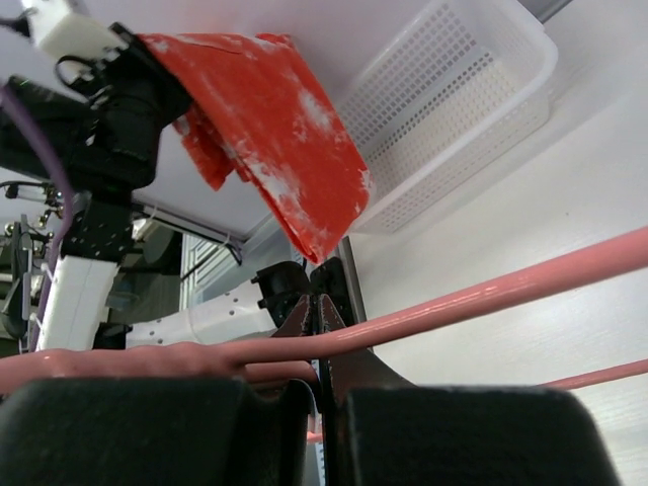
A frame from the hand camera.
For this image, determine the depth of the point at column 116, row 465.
about 3.0 centimeters

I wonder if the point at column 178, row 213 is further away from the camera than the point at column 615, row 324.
yes

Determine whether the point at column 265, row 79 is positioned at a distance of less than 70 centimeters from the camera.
yes

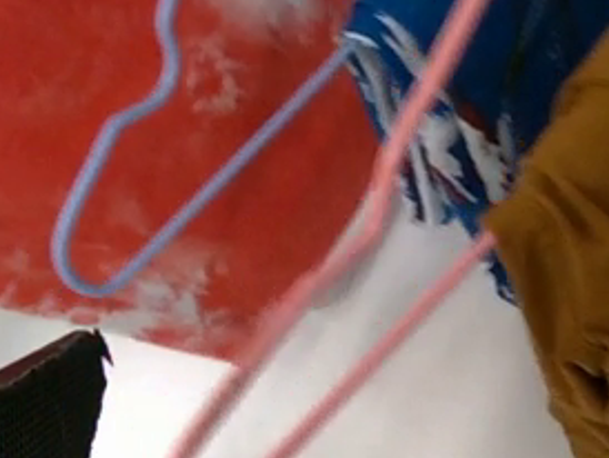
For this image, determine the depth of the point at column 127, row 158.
about 35.2 centimeters

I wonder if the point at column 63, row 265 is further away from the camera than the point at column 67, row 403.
yes

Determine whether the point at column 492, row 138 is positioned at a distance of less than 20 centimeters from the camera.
no

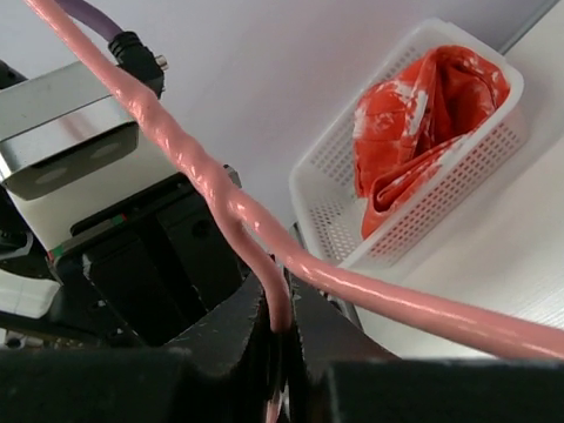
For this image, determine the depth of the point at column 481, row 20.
about 69.8 centimeters

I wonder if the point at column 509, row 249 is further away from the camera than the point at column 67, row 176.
yes

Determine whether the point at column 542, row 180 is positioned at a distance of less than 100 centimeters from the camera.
yes

